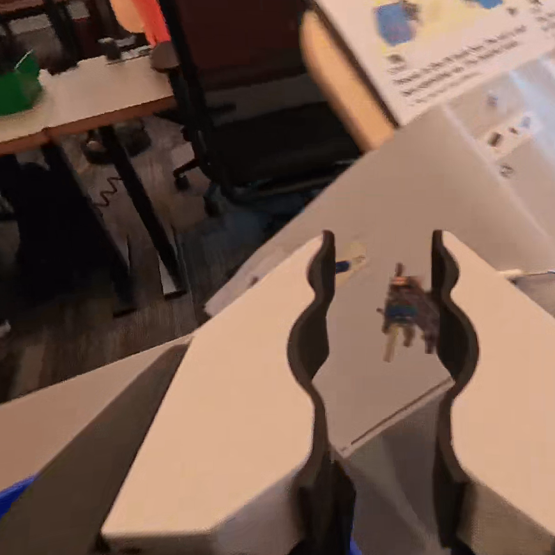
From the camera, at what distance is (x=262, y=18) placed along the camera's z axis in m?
1.181

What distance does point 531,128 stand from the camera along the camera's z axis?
0.906 ft

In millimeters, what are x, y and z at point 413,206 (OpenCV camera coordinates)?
(72, -36, 254)

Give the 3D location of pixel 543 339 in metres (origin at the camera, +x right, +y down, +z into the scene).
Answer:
(0.049, 0.011, 0.086)

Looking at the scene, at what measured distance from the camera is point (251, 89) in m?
1.331

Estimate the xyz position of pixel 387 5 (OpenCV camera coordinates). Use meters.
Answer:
(0.067, -0.157, 0.293)

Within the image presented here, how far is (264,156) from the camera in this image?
1.422 metres

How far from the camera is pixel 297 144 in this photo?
1414 mm

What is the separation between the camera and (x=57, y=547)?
0.222 ft

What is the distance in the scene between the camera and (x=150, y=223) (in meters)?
2.065

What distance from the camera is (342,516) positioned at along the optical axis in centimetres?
33.7

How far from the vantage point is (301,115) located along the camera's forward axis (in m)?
1.377
